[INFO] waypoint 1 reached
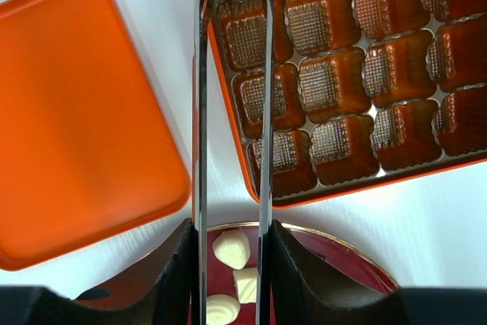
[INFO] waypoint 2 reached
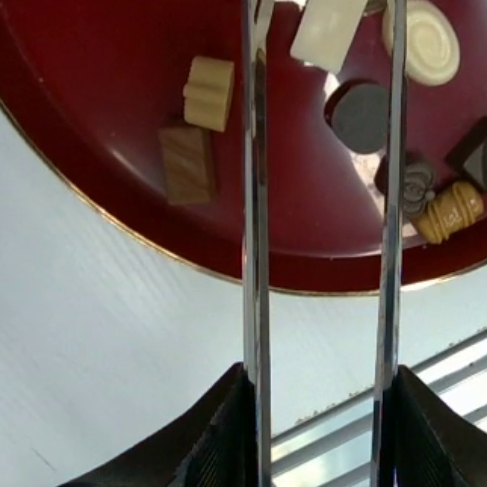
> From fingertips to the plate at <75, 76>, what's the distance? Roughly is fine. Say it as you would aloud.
eighteen centimetres
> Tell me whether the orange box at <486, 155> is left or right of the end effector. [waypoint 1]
right
